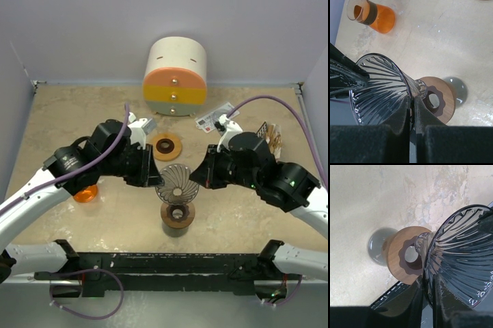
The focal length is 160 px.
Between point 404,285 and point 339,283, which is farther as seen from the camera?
point 404,285

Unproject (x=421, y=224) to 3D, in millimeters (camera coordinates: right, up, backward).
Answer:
(28, 58, -442)

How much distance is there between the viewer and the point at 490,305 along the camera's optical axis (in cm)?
60.2

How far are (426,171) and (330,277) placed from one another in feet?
1.103

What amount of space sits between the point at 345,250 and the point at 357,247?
2.5 cm

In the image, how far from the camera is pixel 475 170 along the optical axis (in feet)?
1.681

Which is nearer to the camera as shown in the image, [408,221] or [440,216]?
[408,221]

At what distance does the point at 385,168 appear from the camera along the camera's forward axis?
0.386m

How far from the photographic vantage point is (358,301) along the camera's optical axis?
387 mm

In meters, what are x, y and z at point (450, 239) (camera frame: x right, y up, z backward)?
(0.042, 0.007, -0.171)

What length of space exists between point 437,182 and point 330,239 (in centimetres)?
29.9

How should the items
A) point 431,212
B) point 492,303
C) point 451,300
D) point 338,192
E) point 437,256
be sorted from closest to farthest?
point 451,300
point 437,256
point 338,192
point 431,212
point 492,303

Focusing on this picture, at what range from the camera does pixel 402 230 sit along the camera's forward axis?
10.38 inches

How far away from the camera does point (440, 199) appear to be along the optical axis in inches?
18.17

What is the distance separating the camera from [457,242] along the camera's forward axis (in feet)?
0.565

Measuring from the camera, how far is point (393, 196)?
1.314 ft

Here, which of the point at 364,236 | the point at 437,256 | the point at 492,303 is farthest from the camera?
the point at 492,303

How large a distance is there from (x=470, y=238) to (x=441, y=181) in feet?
1.112

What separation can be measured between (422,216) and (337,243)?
0.209 meters

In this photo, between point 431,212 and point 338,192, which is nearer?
point 338,192

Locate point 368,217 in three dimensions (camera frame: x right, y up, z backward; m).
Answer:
(-0.091, 0.064, -0.381)

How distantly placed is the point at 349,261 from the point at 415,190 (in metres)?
0.232

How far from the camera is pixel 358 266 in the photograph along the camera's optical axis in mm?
381
